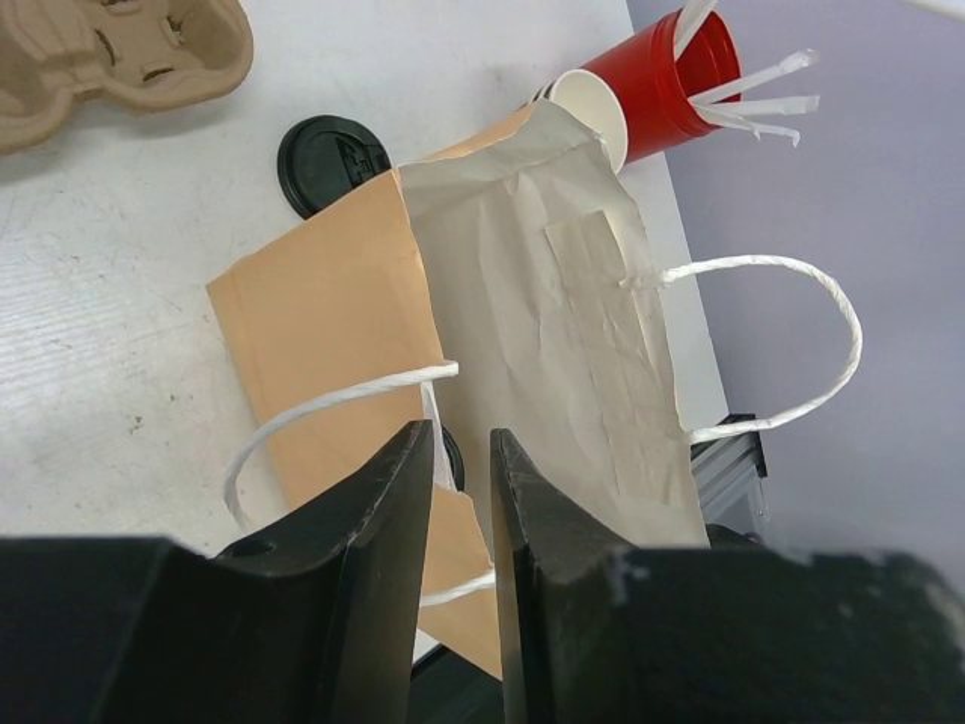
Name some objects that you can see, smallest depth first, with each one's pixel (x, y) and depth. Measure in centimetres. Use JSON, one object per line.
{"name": "brown paper bag", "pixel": [505, 239], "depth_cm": 31.8}
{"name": "black cup lid", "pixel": [321, 159], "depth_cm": 43.7}
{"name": "white paper cup", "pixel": [584, 94], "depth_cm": 46.6}
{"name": "red plastic cup", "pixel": [653, 89], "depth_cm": 49.2}
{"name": "white wrapped straw", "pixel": [786, 106], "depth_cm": 49.8}
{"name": "white wrapped straw", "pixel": [802, 59], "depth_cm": 50.1}
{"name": "white wrapped straw", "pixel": [712, 115], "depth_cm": 50.2}

